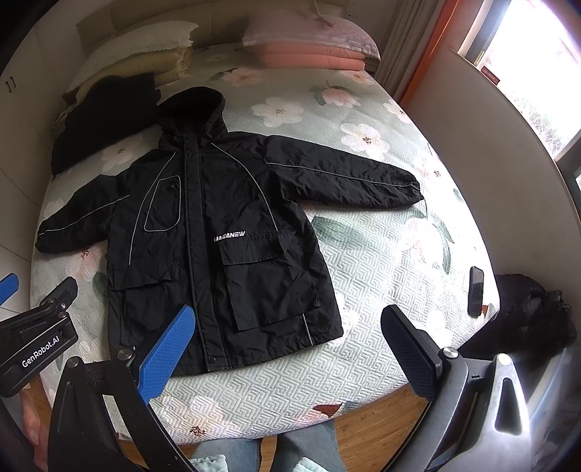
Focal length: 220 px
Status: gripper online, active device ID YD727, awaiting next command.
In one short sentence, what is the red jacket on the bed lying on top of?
The jacket is black rather than red, and it lies on a floral quilted bedspread.
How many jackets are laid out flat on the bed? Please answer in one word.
One
Report the depth value at the phone at column 476, row 291. (Unit: cm) Just the number.
55.4
I'm checking: point column 160, row 145 further than 100 cm from the camera?
no
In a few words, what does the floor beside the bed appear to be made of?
Wood or wood-effect laminate
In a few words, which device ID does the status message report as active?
Device ID YD727
